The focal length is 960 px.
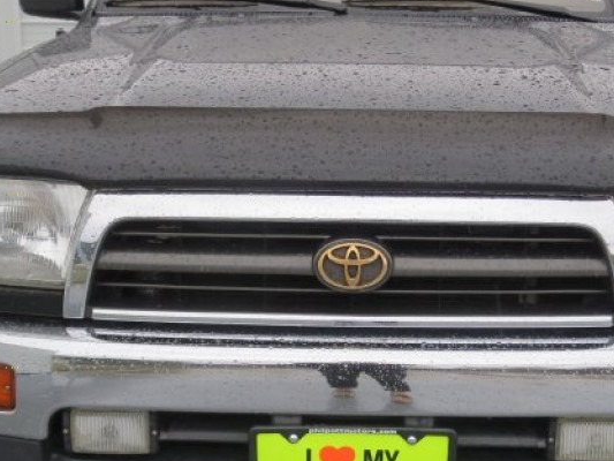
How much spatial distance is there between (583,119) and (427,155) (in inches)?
11.8

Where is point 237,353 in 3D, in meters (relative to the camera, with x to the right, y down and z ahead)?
(-0.11, 0.20, 1.56)

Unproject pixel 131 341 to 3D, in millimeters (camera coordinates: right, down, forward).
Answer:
(-285, 182, 1594)

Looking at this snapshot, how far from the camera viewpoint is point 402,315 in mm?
1596

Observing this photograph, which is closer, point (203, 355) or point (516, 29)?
point (203, 355)

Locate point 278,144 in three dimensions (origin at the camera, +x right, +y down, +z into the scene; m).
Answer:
(-0.05, -0.14, 1.57)

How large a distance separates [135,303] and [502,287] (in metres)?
0.62

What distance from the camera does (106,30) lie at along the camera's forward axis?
2399 mm

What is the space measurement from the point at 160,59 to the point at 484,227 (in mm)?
812

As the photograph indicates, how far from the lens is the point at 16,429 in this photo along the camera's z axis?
5.36 ft

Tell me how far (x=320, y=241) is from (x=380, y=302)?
0.48ft

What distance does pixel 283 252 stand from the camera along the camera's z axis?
5.23 feet

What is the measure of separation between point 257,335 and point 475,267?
1.23 feet

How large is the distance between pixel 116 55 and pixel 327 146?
0.71 meters

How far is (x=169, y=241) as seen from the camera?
5.31ft

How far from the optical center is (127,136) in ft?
5.29

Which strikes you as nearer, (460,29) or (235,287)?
(235,287)

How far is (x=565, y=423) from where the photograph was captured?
61.6 inches

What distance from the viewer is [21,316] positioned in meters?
1.66

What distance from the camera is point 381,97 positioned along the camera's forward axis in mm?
1704

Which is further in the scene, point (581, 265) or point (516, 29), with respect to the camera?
point (516, 29)
